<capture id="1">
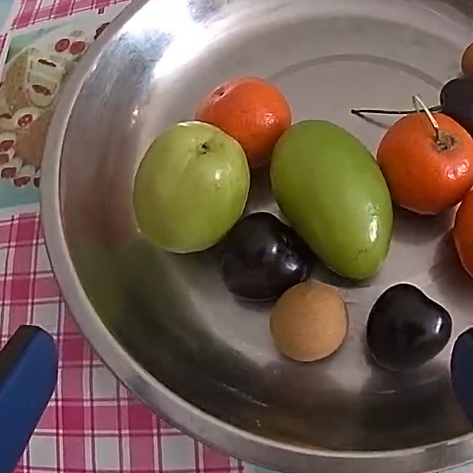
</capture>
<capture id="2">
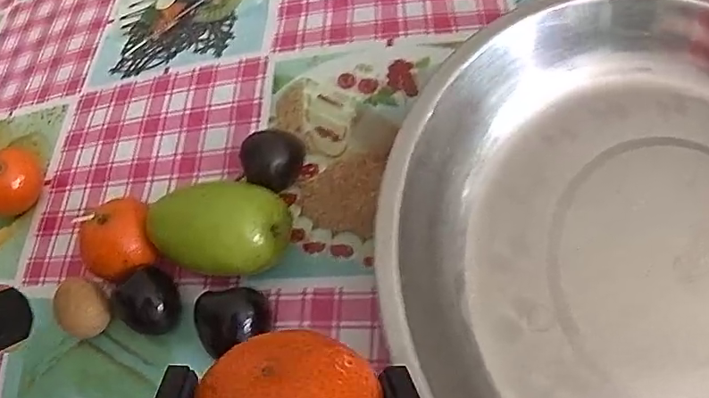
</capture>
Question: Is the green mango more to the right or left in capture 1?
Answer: right

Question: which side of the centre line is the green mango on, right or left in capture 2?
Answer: left

